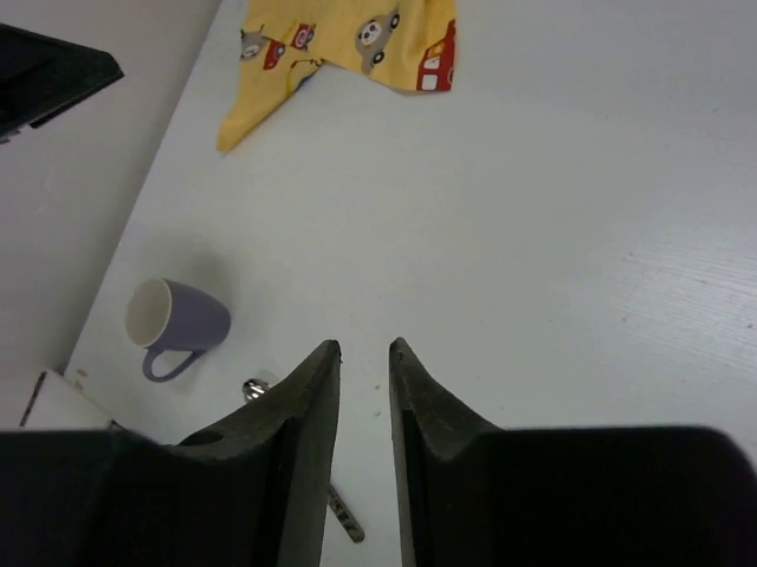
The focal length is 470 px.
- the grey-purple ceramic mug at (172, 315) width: 9.5 centimetres
